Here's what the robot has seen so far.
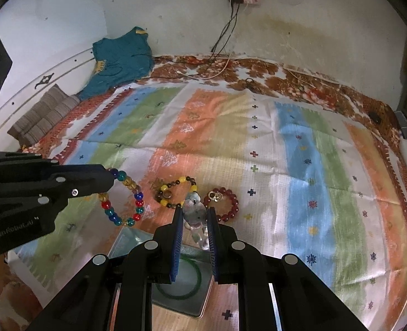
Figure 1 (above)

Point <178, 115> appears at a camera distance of 20.4 inches.
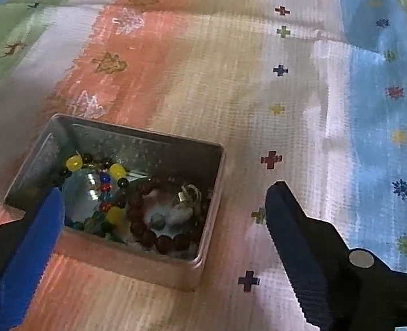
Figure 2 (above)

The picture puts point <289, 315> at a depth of 9.2 inches.
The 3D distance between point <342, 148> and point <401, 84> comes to 5.1 inches.
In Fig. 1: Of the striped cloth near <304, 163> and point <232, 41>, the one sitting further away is point <232, 41>.
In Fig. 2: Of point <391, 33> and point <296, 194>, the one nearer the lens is point <296, 194>.
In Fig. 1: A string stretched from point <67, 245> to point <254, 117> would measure 23.3 inches.
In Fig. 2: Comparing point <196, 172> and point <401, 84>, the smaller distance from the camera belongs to point <196, 172>.
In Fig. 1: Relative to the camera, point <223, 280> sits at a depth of 2.5 inches.
